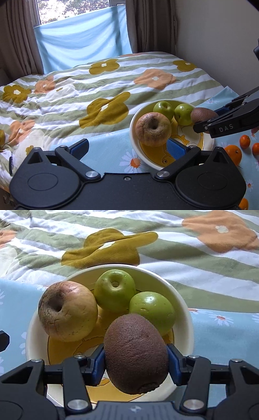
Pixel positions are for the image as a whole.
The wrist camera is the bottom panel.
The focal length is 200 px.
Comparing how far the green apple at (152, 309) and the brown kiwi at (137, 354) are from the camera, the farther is the green apple.
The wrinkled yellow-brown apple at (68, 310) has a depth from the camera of twenty centimetres.
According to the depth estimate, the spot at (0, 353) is twenty-five centimetres from the camera.
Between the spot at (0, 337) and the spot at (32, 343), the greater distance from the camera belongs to the spot at (32, 343).
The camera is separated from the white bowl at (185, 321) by twenty-one centimetres.
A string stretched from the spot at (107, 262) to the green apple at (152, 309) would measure thirty-eight centimetres.
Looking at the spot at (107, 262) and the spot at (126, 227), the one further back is the spot at (126, 227).
